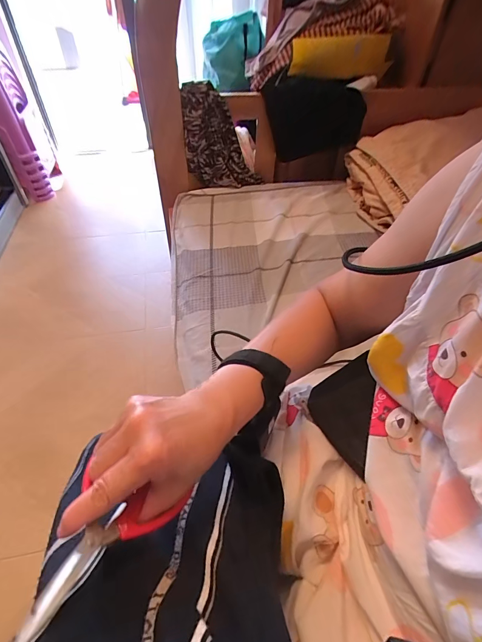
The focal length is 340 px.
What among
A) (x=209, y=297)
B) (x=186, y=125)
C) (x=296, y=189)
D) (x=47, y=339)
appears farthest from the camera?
(x=47, y=339)

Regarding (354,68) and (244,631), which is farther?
(354,68)

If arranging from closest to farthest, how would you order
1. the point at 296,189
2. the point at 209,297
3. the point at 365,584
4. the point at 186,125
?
the point at 365,584 → the point at 209,297 → the point at 186,125 → the point at 296,189

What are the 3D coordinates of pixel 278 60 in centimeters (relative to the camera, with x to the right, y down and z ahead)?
(11.6, -81.1, 105.4)

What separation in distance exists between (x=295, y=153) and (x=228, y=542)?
1227mm

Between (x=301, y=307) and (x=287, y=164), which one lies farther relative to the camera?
(x=287, y=164)

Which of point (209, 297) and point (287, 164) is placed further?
point (287, 164)

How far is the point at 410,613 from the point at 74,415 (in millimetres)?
1005

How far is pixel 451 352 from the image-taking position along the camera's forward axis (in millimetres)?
224

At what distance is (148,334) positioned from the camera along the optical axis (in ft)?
3.902

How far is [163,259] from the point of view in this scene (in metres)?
1.624

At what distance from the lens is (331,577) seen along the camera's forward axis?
0.302 meters

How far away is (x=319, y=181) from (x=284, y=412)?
0.940m

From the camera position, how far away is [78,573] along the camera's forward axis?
196mm

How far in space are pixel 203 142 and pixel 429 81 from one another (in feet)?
2.327

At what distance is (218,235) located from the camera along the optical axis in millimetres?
878

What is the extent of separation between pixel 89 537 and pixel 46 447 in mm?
878

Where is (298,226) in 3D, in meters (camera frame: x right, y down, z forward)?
(0.156, -0.254, 0.910)

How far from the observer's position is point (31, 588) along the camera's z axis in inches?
27.86

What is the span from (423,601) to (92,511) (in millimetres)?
236

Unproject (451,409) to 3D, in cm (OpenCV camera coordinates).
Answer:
(13.5, 5.7, 21.7)

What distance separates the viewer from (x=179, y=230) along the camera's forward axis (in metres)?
0.916

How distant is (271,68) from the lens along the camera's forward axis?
106.3cm
